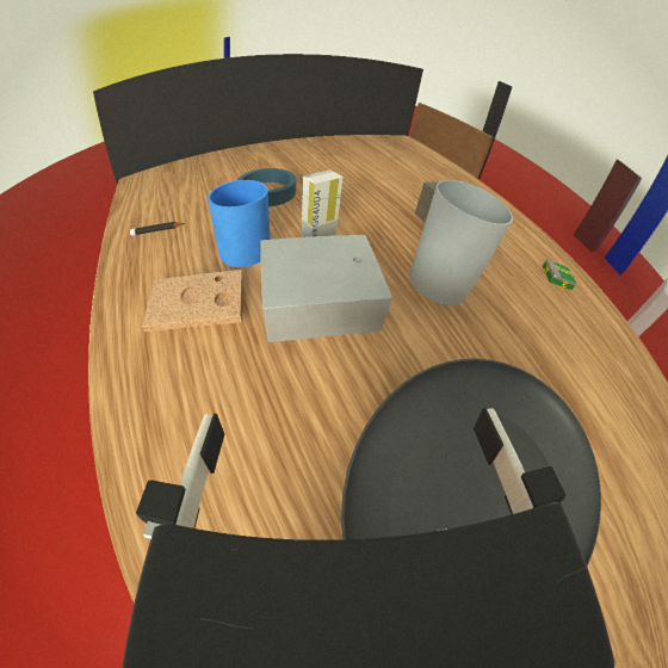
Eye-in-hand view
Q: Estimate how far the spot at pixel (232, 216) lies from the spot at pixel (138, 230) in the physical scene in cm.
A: 19.4 cm
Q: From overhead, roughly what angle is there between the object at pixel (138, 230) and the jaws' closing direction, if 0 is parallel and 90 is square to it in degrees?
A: 9 deg
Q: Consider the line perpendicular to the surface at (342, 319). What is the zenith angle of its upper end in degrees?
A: 90 deg
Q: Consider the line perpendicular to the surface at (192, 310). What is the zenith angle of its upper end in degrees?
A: 1 deg
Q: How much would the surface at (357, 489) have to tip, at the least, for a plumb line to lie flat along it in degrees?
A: 50 deg
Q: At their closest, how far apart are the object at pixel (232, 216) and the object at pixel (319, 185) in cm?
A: 4.1 cm
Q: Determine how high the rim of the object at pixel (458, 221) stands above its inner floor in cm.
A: 10.9 cm
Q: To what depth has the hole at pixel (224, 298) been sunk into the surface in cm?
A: 0.5 cm
